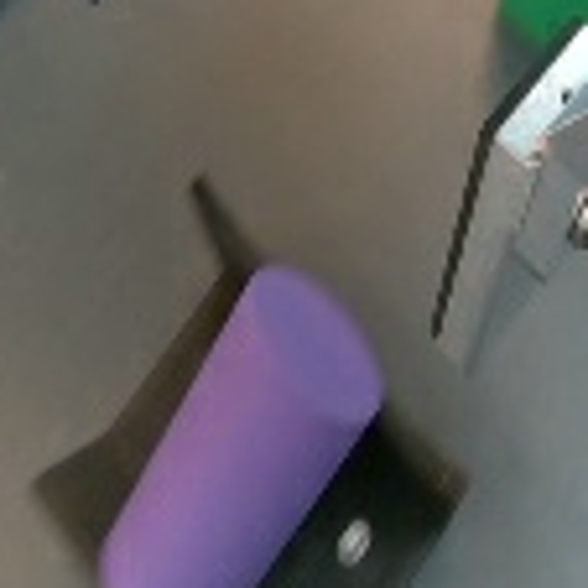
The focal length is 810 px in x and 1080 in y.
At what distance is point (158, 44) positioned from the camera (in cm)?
38.3

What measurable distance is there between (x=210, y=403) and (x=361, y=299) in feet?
0.367

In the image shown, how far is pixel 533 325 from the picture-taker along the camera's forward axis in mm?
335

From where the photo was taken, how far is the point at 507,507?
0.320m

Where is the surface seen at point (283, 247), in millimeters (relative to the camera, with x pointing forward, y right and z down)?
(354, -5, -15)

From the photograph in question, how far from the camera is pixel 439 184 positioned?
0.353 meters

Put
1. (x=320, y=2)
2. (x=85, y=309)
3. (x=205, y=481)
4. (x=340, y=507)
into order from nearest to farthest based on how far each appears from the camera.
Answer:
(x=205, y=481) < (x=340, y=507) < (x=85, y=309) < (x=320, y=2)

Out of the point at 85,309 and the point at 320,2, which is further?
the point at 320,2

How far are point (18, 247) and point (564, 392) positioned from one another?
240 millimetres

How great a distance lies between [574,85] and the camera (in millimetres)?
114

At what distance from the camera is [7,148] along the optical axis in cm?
37.7

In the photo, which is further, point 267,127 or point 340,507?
point 267,127

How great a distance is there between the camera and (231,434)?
244 mm

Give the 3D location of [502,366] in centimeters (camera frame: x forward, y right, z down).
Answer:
(33.3, 8.3, 2.2)

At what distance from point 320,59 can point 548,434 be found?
15.8 cm

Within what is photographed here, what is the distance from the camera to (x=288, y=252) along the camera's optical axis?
35.3 cm

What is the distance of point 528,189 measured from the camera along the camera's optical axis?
11.6cm

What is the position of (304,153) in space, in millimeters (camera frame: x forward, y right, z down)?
(362, 4, -47)

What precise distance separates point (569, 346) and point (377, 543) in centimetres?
9.8

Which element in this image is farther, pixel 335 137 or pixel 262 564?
pixel 335 137

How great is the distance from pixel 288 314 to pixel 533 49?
176mm

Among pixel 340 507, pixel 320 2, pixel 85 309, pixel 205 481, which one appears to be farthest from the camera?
pixel 320 2

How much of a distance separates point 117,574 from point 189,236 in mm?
124
